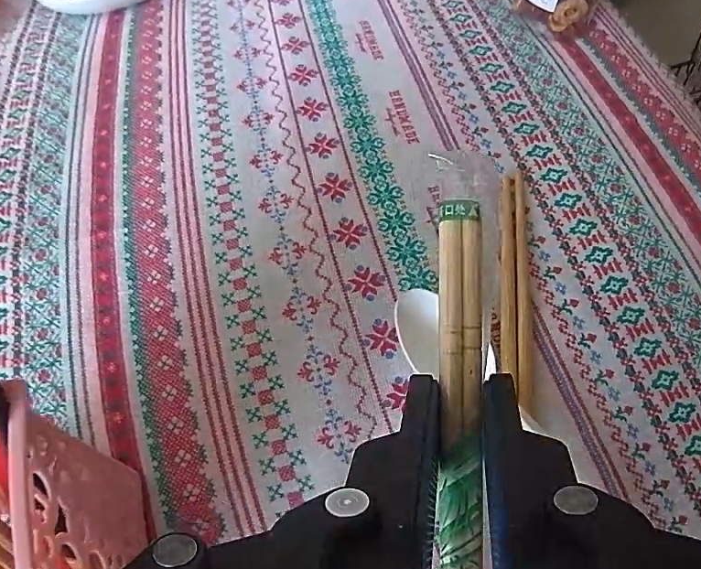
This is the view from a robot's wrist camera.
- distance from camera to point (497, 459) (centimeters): 8.6
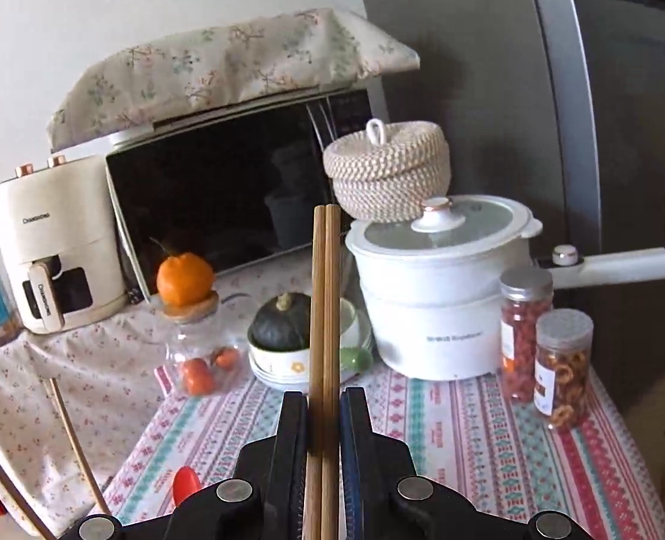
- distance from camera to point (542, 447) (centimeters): 39.5
